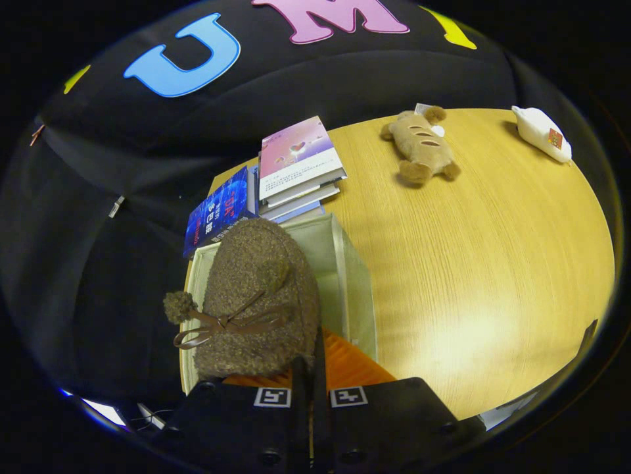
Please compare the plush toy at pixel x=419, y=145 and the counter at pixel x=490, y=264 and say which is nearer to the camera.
The counter
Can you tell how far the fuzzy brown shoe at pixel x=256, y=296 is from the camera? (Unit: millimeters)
Approximately 116 millimeters
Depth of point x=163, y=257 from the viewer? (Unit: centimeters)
Approximately 75.0 centimeters
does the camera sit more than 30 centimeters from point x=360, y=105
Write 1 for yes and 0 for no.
1
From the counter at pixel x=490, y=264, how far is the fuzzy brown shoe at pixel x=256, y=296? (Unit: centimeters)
Approximately 32.9 centimeters
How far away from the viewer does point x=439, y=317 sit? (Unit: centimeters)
Approximately 25.0 centimeters
